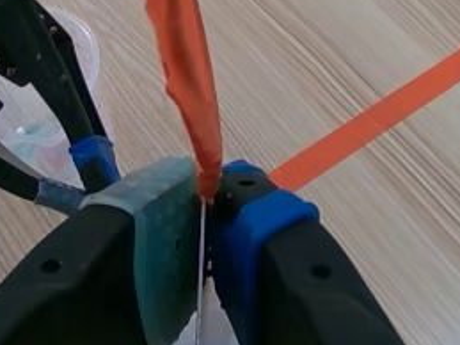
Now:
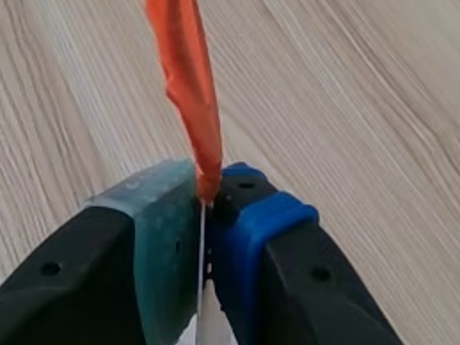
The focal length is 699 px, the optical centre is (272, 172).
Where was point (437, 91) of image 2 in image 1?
out of view
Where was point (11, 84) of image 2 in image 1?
out of view
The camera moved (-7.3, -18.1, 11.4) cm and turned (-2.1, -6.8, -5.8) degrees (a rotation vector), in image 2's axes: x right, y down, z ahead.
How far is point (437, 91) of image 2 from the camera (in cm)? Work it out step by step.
Same point in image 1: out of view, so can't triangulate
Estimated depth: about 43.2 cm
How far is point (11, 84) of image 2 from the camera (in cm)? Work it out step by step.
Same point in image 1: out of view, so can't triangulate
Estimated depth: about 46.5 cm
